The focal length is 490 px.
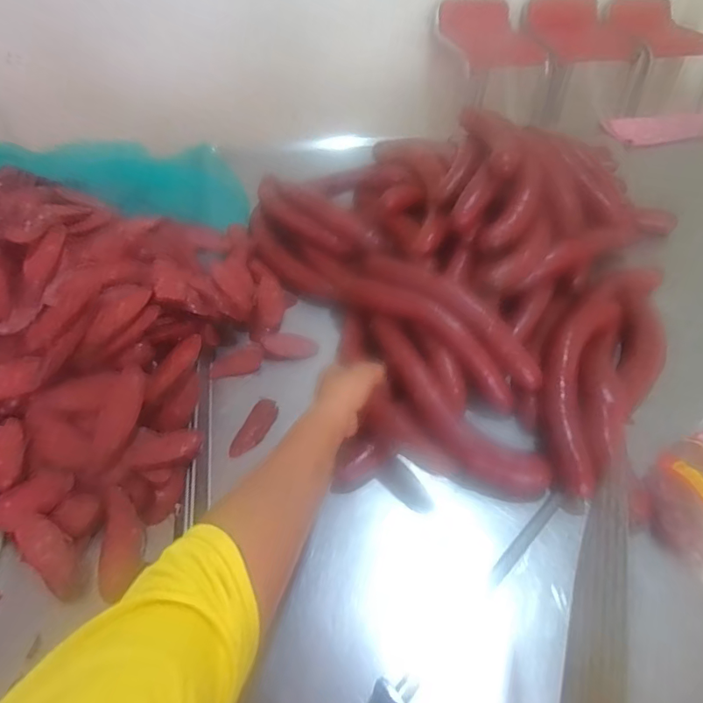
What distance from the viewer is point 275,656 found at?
17.72 inches

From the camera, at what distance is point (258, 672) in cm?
44.0

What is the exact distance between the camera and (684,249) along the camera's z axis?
123.9cm

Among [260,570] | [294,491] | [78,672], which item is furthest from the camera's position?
[294,491]

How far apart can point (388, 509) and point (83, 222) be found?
511 millimetres

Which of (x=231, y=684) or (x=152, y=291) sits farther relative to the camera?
(x=152, y=291)

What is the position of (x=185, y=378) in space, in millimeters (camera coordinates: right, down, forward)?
(-193, 28, 582)

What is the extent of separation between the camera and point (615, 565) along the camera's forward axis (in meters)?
0.31

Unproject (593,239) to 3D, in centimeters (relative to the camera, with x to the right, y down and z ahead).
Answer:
(36.7, -17.2, 71.7)

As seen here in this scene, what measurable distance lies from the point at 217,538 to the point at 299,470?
3.91 inches

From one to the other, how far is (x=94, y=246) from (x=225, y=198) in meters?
0.44

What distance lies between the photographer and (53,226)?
1.950ft

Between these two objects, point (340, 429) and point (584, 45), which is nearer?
point (340, 429)

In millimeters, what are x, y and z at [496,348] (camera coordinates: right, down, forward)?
(173, -6, 578)

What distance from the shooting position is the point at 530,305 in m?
0.67

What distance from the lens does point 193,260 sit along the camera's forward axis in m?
0.68

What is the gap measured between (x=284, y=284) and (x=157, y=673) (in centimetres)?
56.9

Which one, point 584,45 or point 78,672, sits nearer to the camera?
point 78,672

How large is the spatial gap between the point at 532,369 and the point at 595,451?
0.11 meters

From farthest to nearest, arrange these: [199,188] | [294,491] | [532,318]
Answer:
[199,188] → [532,318] → [294,491]

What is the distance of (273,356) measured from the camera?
0.67 m

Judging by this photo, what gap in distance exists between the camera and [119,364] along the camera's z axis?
55.0cm

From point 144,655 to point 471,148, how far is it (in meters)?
0.72
